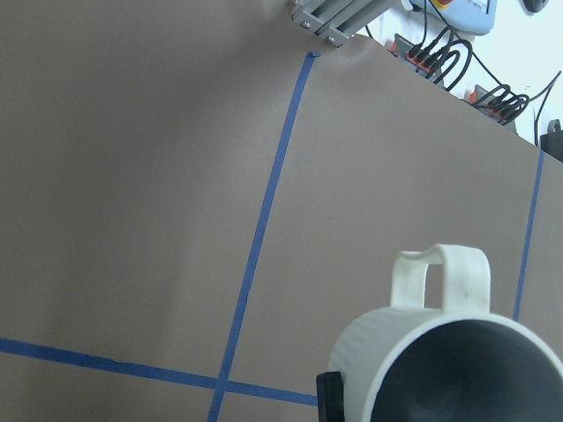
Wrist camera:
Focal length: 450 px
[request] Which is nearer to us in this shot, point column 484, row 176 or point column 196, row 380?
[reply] Point column 196, row 380.
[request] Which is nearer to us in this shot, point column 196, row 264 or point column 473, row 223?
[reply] Point column 196, row 264.
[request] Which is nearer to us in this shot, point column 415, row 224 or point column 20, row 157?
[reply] Point column 20, row 157.
